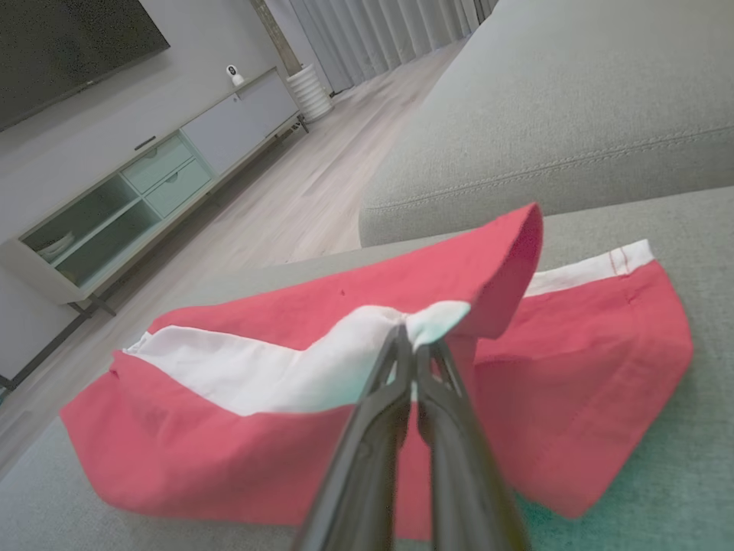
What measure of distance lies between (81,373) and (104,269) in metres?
0.573

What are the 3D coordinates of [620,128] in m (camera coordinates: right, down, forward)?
(0.245, -0.144, 0.347)

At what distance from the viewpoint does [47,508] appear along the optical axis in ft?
0.927

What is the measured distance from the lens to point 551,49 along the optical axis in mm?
536

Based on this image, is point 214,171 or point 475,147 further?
point 214,171

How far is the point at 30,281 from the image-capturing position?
188.3cm

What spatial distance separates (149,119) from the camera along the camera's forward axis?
2497 mm

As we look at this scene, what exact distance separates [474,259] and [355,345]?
5.2 cm

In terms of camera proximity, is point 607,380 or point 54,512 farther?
point 54,512

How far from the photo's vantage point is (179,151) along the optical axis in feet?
7.492

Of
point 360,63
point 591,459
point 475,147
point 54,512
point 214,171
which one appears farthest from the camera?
point 360,63

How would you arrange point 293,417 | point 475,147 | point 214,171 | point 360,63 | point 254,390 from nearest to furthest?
1. point 293,417
2. point 254,390
3. point 475,147
4. point 214,171
5. point 360,63

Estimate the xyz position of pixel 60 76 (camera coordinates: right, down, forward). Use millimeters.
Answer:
(-1547, -1004, 2093)

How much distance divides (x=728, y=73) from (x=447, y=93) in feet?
1.323

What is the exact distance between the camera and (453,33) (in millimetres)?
3195

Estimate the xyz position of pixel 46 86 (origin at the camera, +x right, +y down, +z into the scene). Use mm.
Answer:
(-1581, -930, 2041)

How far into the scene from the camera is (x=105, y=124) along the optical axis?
2.302 m

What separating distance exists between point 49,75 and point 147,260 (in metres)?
1.017

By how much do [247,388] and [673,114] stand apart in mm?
419

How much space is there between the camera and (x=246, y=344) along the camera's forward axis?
0.617 feet

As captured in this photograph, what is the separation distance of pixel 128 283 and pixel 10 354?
0.611 meters

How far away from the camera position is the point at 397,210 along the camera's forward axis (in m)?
0.493

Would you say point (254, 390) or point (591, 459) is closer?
point (591, 459)
